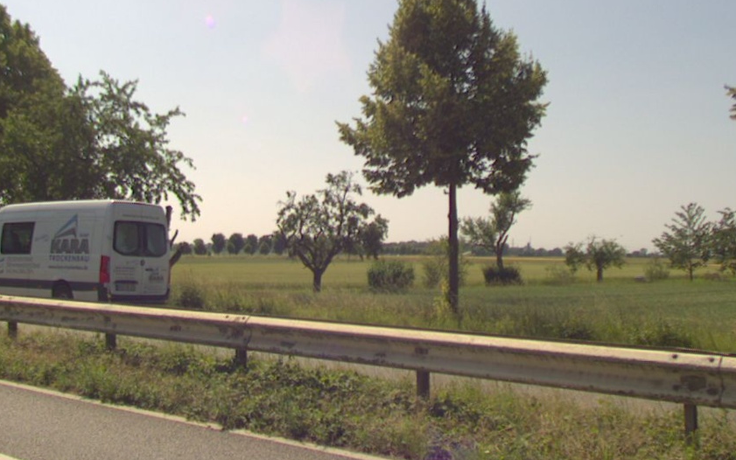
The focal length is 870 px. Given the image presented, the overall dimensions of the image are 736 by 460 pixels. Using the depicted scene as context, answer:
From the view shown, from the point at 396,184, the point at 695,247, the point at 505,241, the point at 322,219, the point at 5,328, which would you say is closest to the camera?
the point at 5,328

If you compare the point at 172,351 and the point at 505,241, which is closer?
the point at 172,351

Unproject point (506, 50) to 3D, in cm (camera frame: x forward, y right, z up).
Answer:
(2378, 363, 467)

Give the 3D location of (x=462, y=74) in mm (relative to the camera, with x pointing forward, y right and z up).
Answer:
(24284, 2535, 4138)

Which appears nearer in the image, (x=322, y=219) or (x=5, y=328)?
(x=5, y=328)

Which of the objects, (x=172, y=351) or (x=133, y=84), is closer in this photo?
(x=172, y=351)

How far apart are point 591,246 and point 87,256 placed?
55856 millimetres

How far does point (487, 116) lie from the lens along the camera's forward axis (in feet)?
76.1

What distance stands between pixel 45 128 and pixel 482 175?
16362 mm

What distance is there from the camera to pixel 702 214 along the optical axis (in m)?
78.7

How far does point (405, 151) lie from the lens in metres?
23.4

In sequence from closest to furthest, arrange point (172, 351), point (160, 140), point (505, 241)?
point (172, 351)
point (160, 140)
point (505, 241)

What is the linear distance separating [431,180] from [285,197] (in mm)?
22751

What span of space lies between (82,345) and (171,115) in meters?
25.0

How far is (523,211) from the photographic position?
61.9 metres

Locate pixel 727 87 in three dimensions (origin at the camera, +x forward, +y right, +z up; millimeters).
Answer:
(18977, 7391, 2873)

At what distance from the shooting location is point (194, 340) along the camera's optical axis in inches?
327

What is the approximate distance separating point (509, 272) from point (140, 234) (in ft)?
143

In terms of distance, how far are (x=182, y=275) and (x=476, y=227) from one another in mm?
43679

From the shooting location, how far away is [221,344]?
26.1 ft

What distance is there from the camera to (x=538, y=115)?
25.0 meters

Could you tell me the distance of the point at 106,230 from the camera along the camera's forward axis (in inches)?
724

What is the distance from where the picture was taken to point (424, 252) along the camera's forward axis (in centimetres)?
5434
